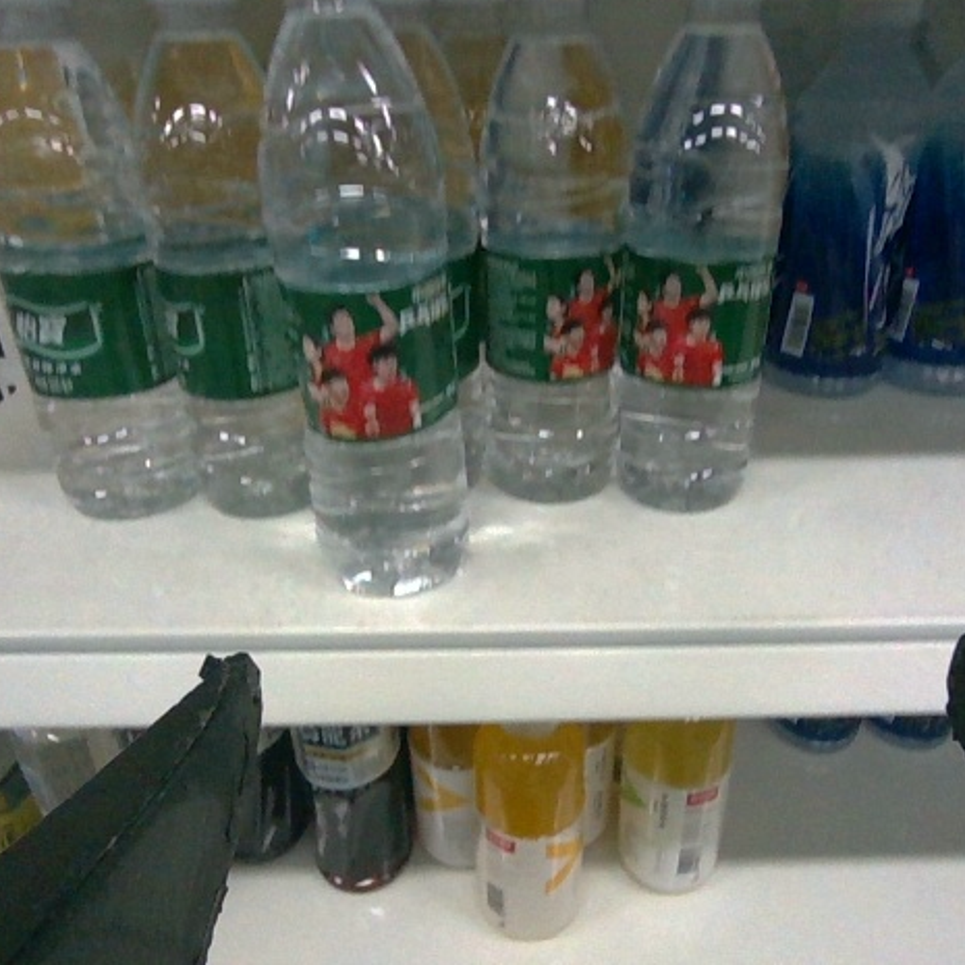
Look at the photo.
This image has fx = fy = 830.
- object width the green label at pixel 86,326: 5cm
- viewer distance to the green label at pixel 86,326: 33cm
